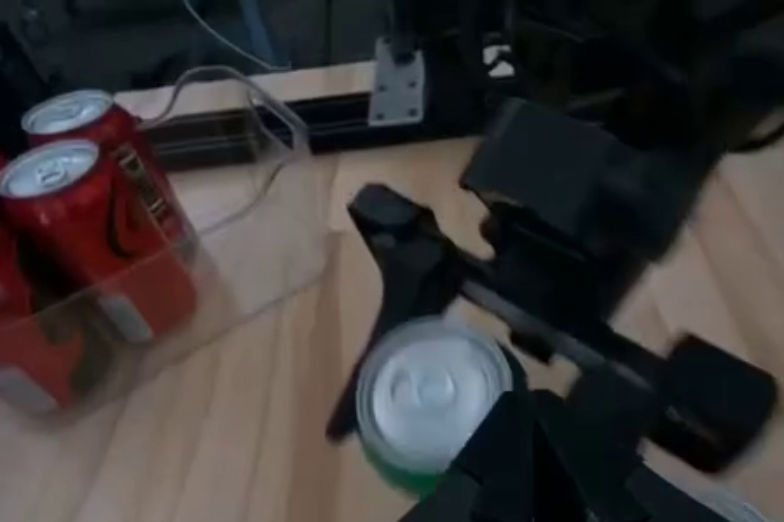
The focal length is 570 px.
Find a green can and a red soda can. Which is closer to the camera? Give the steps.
Green can: pixel (435, 374), depth ~ 17.2 cm
Red soda can: pixel (82, 114), depth ~ 35.2 cm
Compare the depths: 17.2 < 35.2
Closer: green can
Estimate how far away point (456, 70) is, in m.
0.498
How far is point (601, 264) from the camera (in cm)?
20.0
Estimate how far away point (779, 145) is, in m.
0.479
